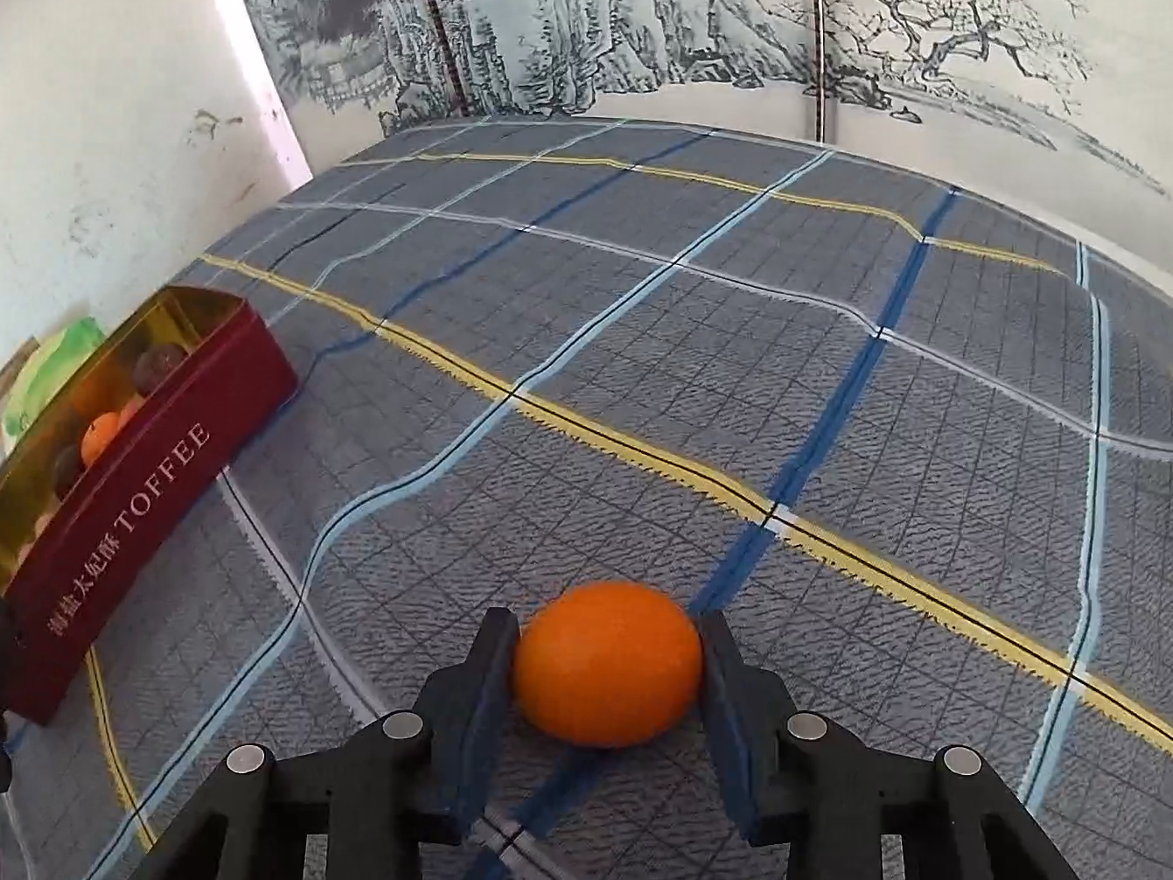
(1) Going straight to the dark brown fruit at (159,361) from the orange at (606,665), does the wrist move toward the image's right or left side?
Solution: Left.
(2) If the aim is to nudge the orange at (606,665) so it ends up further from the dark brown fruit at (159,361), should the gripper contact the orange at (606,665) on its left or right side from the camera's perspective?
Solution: Left.
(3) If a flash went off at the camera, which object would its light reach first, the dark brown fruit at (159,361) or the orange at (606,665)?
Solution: The orange.
